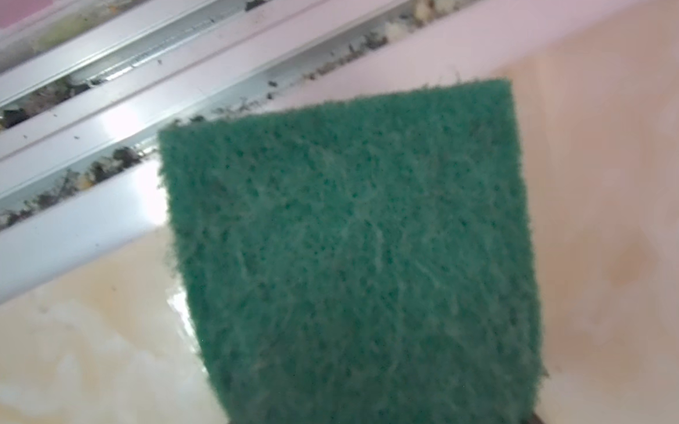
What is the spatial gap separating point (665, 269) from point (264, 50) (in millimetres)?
127

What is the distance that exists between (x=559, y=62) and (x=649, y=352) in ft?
0.250

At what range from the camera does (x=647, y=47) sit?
0.091 meters

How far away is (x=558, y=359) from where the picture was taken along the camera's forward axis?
3.92 inches

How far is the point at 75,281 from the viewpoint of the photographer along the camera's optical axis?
0.113 metres

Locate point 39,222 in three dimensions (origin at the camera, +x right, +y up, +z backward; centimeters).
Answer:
(-9.2, -0.3, -13.3)

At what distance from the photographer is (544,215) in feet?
0.318

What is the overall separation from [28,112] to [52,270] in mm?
69

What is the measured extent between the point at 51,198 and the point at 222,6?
85 millimetres

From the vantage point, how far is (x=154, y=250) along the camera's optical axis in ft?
0.361

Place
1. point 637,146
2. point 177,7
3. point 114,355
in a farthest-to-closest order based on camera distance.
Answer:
point 177,7
point 114,355
point 637,146

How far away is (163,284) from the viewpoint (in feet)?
0.362

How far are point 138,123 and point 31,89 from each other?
69 millimetres

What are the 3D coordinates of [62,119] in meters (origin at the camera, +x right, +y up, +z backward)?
(-0.103, 0.033, -0.159)

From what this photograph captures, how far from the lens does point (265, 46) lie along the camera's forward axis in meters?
0.120

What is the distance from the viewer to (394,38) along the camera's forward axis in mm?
119

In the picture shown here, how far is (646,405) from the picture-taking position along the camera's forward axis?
9.8 cm

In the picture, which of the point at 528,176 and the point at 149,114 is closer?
the point at 528,176

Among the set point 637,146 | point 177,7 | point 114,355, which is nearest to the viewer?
point 637,146

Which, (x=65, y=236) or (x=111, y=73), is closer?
(x=65, y=236)

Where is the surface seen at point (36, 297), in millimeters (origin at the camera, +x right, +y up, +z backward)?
(-80, -21, -115)
